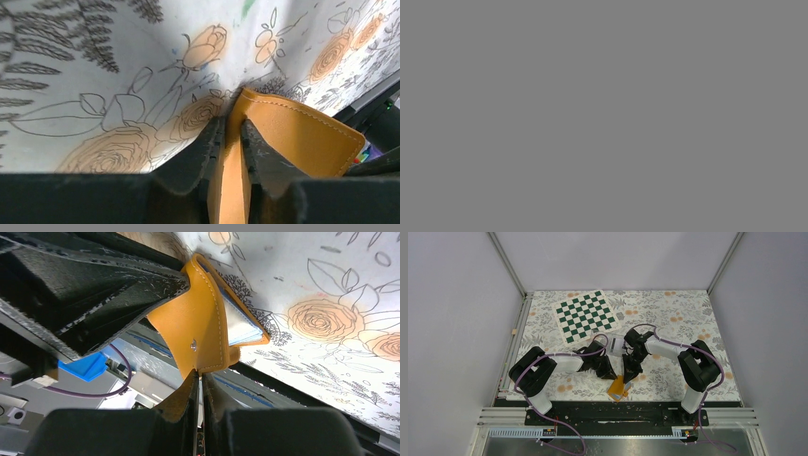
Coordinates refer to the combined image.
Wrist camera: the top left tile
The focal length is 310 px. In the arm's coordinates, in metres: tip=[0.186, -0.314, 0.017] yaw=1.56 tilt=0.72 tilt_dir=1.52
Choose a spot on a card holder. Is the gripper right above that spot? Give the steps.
Card holder: at (304, 132)
Spot straight below the gripper: (231, 124)
Gap right in the picture ≈ 0.028 m
Gap up in the picture ≈ -0.010 m
Picture right, in the arm's axes = (cos(yaw), sin(yaw)) = (cos(1.56), sin(1.56)) = (0.011, 1.000)
Picture up, in the arm's axes = (-sin(yaw), cos(yaw)) = (-1.000, 0.011)
Move = gap right × picture right + gap up × picture up = 0.028 × (0.011, 1.000) + (-0.010) × (-1.000, 0.011) = (0.010, 0.028) m
Goal = tip + move = (0.186, -0.314) + (0.010, 0.028) = (0.196, -0.286) m
Distance to move = √(0.010² + 0.028²) = 0.030 m
Lined up (within 0.02 m)? 0.030 ≥ 0.02, so no
